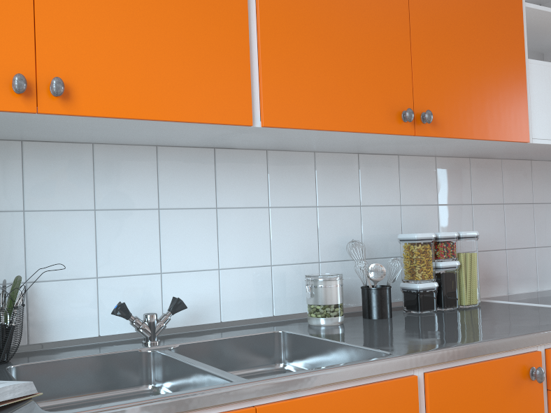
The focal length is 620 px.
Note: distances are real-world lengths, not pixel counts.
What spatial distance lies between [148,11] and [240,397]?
881 mm

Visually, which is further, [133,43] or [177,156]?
[177,156]

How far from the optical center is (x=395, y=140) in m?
1.93

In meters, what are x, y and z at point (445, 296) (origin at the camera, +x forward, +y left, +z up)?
(2.08, -0.56, -0.30)

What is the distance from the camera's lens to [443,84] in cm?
191

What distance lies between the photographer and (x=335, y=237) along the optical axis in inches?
83.2

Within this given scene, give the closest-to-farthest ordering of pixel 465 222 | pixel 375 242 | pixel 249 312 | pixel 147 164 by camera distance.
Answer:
1. pixel 147 164
2. pixel 249 312
3. pixel 375 242
4. pixel 465 222

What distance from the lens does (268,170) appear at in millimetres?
1990

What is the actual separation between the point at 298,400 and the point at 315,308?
0.64 metres

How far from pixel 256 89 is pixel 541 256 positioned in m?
1.69

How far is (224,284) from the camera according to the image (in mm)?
1880

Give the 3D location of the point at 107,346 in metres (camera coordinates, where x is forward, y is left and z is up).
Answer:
(1.59, 0.44, -0.37)

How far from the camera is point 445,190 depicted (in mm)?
2403

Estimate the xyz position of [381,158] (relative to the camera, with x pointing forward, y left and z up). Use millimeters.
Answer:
(2243, -379, 170)

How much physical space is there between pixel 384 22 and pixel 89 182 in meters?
0.95

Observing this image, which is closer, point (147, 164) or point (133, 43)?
point (133, 43)

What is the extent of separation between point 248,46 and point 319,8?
0.26 m

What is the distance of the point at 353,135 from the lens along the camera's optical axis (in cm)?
178

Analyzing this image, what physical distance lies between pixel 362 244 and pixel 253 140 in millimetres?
630

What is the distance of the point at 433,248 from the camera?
2.06m

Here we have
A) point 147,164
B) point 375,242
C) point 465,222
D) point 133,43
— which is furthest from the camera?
point 465,222

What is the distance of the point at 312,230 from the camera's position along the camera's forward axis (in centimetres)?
207

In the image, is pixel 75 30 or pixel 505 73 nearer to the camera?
pixel 75 30
